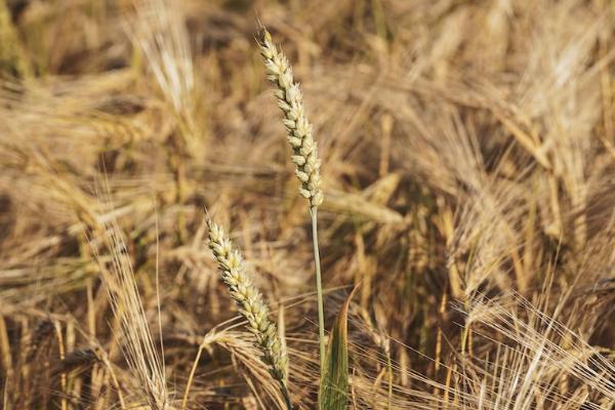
Could you tell me how long the shorter wheat ear at (250, 305) is in the real world?
Answer:
I'd guess 10.0 centimeters.
Estimate the shorter wheat ear at (250, 305)'s real width, not how big it looks in the image.
Answer:
About 1.2 centimeters across.
Checking: how far is the shorter wheat ear at (250, 305) from my camera right now?
Answer:
I'd say 54.3 centimeters.
